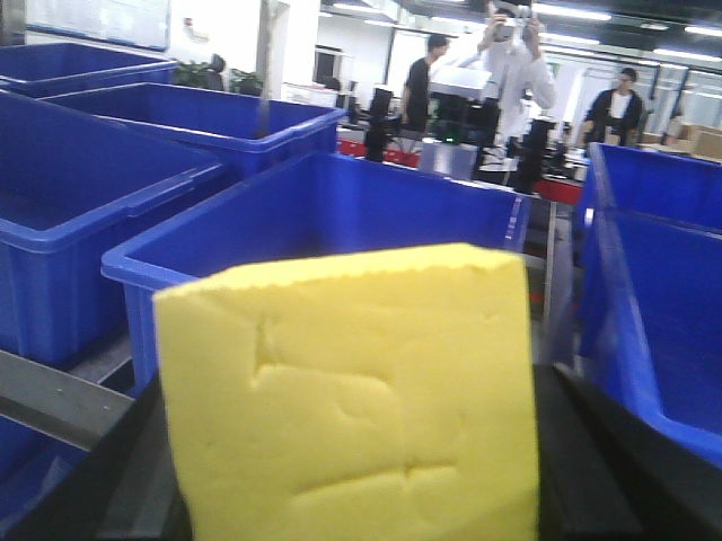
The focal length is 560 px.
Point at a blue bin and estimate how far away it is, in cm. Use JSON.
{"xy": [49, 68], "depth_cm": 145.2}
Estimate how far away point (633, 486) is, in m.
0.077
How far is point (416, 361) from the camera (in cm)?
8.0
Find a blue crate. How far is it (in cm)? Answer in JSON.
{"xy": [86, 183], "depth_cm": 86.2}
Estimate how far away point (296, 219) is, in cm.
90.3
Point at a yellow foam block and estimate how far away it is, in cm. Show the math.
Position in the image: (350, 400)
Edge pixels: (168, 412), (531, 389)
Size in the image = √((531 − 168)² + (412 − 389)²) = 364 px
True size ≈ 5.3 cm
Depth = focal length × true size / size in the image = 560 × 5.3 / 364 = 8.2 cm
